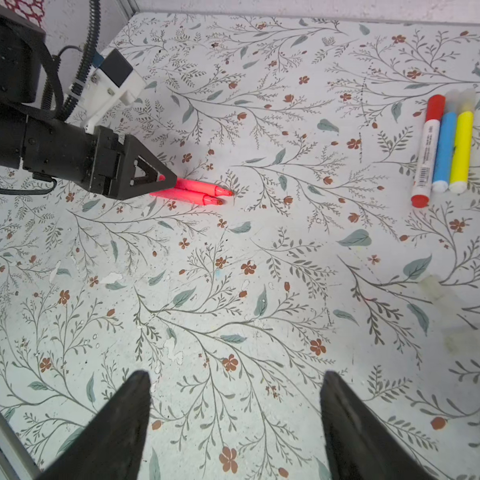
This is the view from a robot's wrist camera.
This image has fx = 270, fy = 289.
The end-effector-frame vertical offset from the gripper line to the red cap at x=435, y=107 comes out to 69 mm up.
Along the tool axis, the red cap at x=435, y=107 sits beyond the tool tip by 284 mm.
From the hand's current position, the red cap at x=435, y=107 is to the right.
